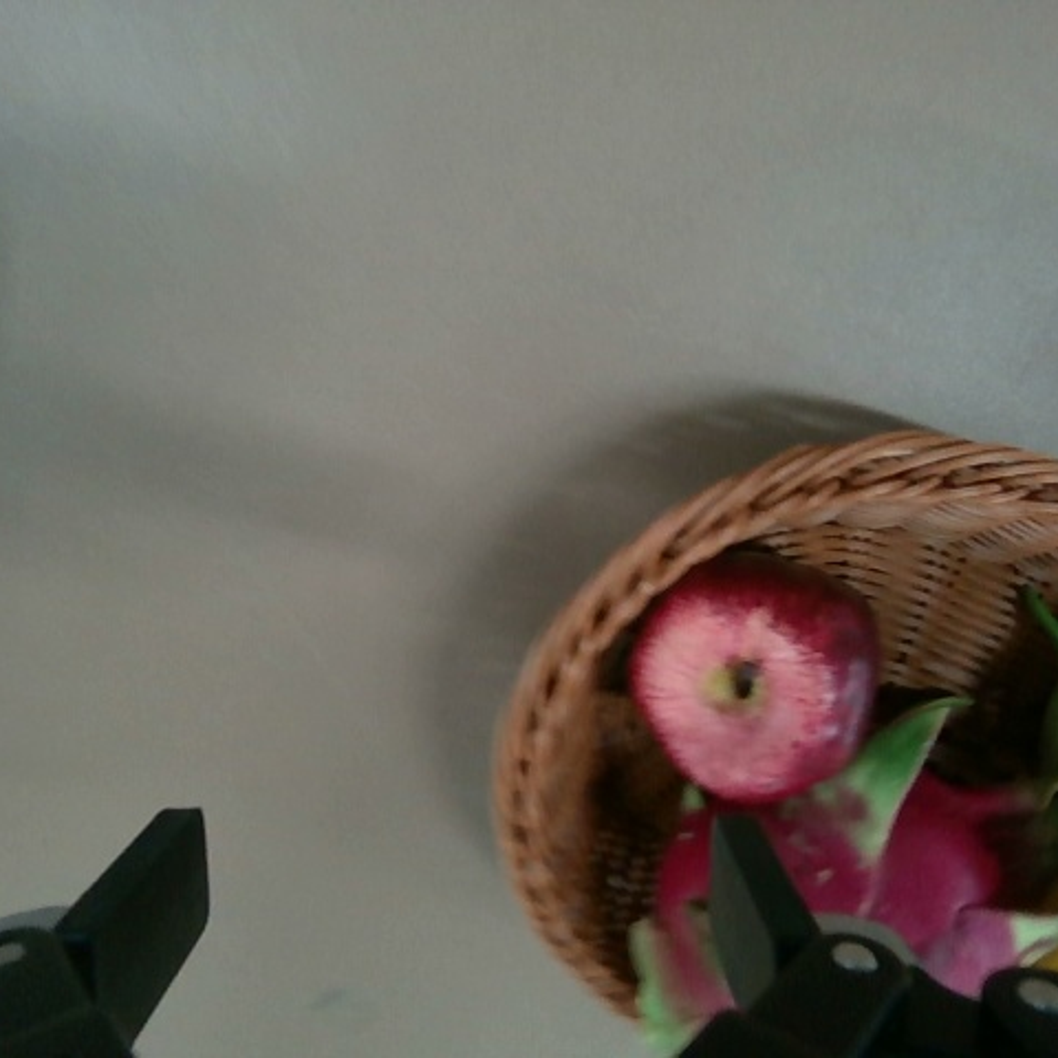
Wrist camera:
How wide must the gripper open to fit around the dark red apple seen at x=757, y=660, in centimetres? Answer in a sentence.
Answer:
It's about 6.7 centimeters across.
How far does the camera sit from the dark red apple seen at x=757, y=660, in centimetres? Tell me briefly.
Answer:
Roughly 24.0 centimeters from the viewpoint.
